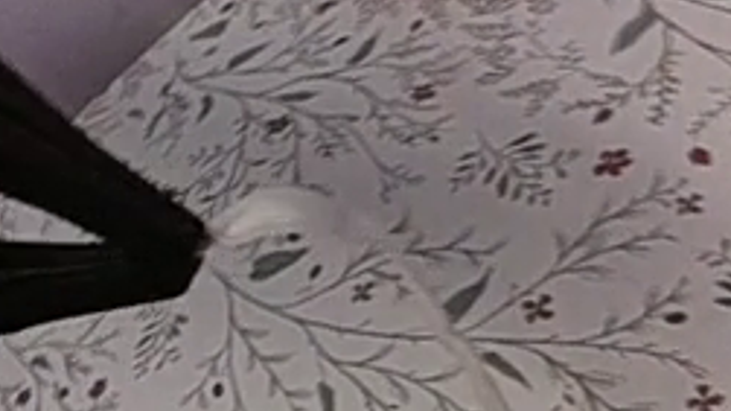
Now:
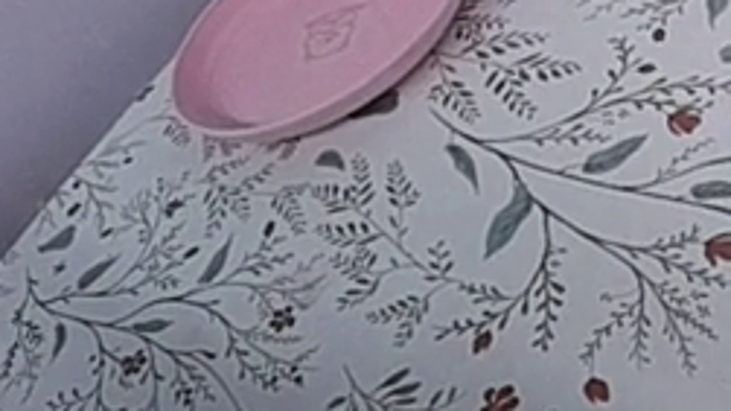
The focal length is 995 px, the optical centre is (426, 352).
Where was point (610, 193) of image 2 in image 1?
[724, 15]
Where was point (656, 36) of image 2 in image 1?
out of view
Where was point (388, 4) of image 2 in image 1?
out of view
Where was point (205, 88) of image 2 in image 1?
out of view
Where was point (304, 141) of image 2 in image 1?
out of view
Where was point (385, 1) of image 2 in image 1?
out of view
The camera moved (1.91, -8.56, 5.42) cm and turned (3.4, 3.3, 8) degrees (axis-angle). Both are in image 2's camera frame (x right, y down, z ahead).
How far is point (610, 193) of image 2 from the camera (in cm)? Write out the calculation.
Match in image 1: (724, 15)
Lens distortion: too large to triangulate
Depth ~ 40.7 cm
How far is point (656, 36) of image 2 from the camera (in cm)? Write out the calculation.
Match in image 1: out of view, so can't triangulate
Depth ~ 44.6 cm
